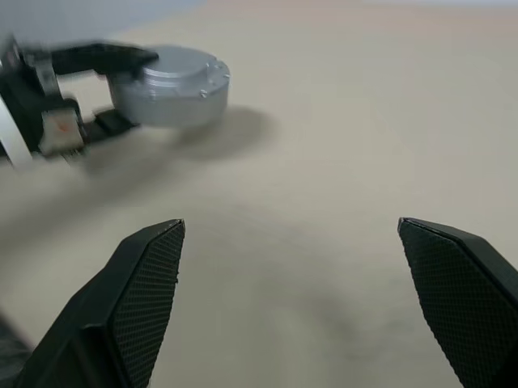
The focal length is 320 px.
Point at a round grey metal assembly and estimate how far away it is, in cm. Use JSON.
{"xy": [180, 90], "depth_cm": 22.1}
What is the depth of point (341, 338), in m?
0.136
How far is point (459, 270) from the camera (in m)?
0.072
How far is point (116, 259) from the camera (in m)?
0.072
